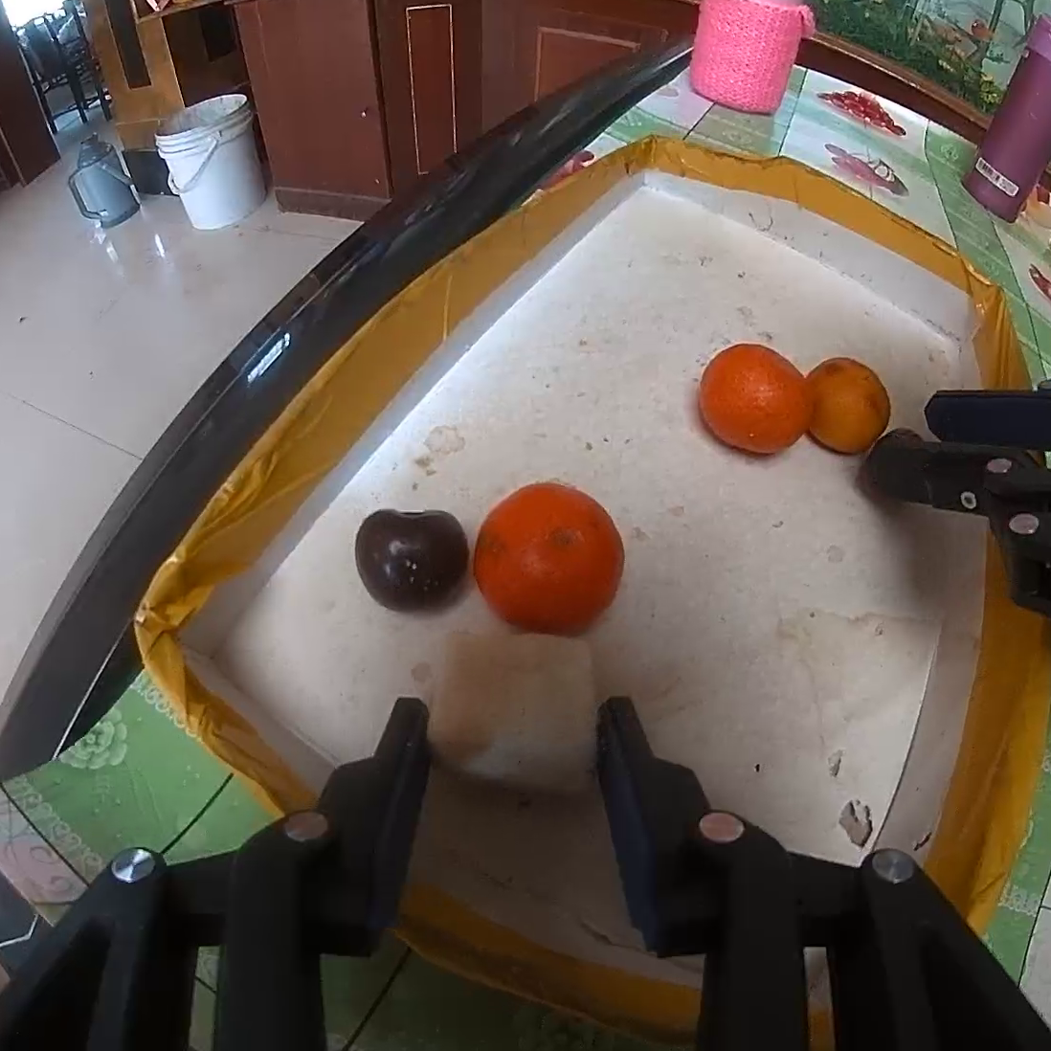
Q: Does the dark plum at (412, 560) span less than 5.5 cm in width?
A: yes
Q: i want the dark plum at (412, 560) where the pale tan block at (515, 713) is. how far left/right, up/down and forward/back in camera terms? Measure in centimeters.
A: 2.4 cm right, 2.8 cm down and 3.0 cm back
